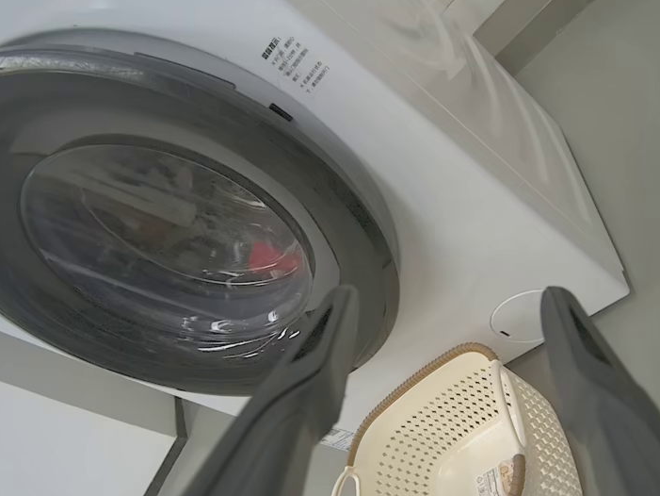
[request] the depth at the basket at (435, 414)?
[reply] 63.0cm
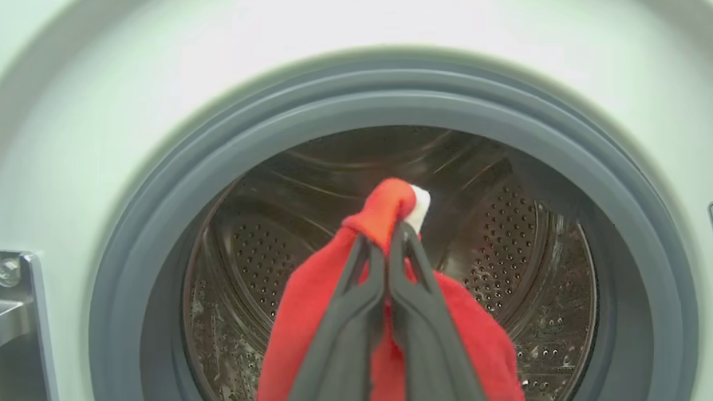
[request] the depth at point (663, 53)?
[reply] 14.5cm
